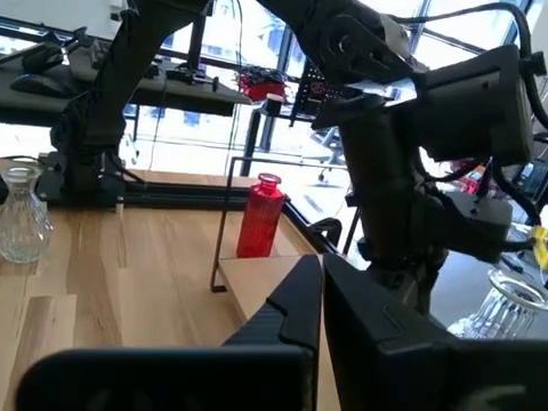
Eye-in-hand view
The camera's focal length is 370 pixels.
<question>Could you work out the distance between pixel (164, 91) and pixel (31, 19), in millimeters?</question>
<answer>approx. 2350mm</answer>
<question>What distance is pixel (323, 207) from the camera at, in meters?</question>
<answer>approx. 3.205m</answer>
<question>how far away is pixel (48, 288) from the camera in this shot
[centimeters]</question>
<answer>approx. 42.7cm</answer>
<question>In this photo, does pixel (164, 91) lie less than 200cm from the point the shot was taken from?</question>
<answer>yes</answer>
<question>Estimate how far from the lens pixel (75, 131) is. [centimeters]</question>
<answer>approx. 54.4cm</answer>
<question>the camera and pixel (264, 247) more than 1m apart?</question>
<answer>no</answer>
